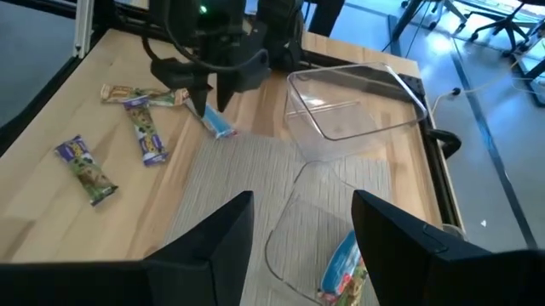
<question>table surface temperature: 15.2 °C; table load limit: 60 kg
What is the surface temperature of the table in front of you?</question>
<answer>15.2 °C</answer>
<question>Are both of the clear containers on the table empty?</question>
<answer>no</answer>
<question>from the fingertips, is the light blue granola bar at 218,125 under 6 inches away
(Y/N)</question>
<answer>N</answer>
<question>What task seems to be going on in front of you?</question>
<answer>sorting snack bars into clear bins</answer>
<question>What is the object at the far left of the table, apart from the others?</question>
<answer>a wrapped snack bar</answer>
